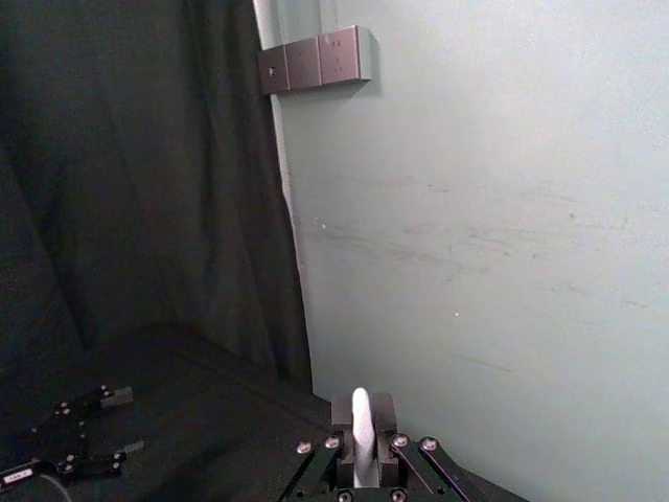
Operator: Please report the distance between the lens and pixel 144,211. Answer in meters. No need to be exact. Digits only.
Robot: 0.87
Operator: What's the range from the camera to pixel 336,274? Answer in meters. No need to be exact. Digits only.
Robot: 0.97
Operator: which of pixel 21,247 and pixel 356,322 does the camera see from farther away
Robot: pixel 356,322
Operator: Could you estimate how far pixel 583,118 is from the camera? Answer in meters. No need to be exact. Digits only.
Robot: 0.57
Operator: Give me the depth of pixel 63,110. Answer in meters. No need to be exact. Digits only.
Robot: 0.74
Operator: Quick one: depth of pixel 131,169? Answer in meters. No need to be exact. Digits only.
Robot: 0.83
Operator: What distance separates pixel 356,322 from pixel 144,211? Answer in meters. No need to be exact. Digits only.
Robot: 0.53
